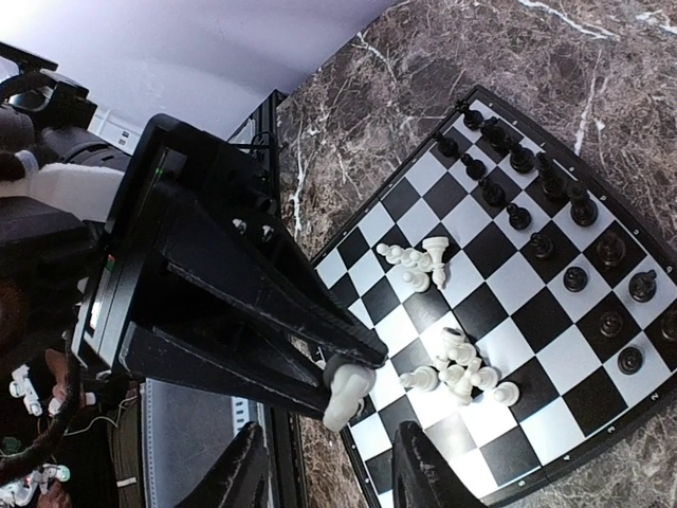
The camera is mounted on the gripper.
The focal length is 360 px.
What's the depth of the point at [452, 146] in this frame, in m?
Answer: approximately 0.281 m
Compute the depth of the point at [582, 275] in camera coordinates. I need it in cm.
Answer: approximately 18.4 cm
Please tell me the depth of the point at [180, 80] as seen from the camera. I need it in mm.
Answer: approximately 568 mm
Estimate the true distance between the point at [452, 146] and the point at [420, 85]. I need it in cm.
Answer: approximately 11.9 cm
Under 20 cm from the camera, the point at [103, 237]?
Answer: yep
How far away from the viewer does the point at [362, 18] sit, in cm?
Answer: approximately 49.2 cm
